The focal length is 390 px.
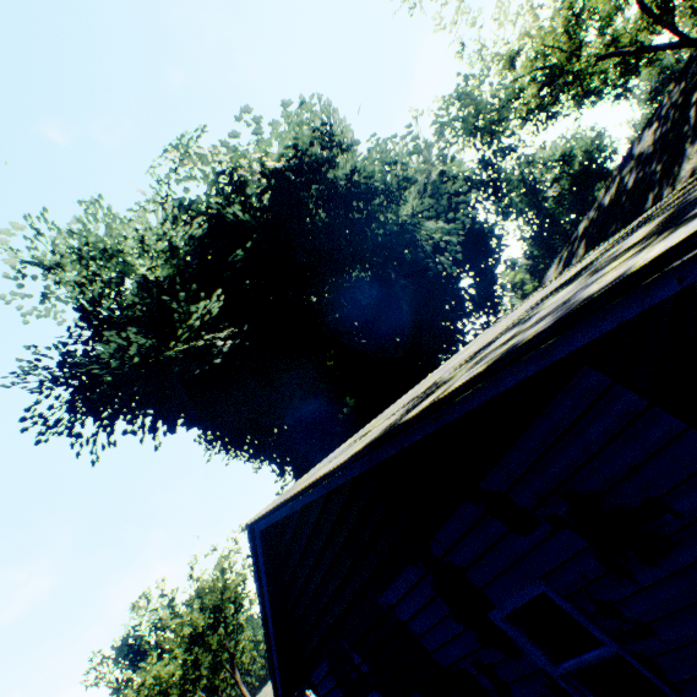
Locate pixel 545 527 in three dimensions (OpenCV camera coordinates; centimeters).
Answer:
(178, 162, 358)

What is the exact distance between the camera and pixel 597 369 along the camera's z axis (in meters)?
2.91

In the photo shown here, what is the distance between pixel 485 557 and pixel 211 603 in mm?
41717

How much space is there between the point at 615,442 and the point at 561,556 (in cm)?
133

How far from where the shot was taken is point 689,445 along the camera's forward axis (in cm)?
269

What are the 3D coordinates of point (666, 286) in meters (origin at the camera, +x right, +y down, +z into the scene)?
(1.62, -0.32, 2.06)

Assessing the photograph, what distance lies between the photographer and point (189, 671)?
3190cm

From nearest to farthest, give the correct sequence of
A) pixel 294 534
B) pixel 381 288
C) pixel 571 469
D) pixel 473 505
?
pixel 571 469
pixel 473 505
pixel 294 534
pixel 381 288

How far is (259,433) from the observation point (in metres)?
23.6

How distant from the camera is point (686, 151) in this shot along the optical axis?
10208 mm

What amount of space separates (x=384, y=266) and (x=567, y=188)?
73.3 metres

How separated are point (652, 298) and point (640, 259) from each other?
306 mm

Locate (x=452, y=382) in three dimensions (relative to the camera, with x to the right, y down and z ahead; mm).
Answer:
(915, 305, 3498)

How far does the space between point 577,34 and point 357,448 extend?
32.8 meters

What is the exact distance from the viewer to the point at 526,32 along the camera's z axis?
25282 mm

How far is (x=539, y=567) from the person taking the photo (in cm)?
377

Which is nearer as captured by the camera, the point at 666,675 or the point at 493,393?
the point at 493,393

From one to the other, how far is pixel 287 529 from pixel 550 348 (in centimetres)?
589

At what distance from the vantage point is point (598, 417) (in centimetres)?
298

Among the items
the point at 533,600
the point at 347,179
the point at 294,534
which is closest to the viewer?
the point at 294,534

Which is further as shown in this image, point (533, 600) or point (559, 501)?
point (533, 600)

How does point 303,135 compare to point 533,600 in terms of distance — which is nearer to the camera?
point 533,600

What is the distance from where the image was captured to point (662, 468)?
2838 mm
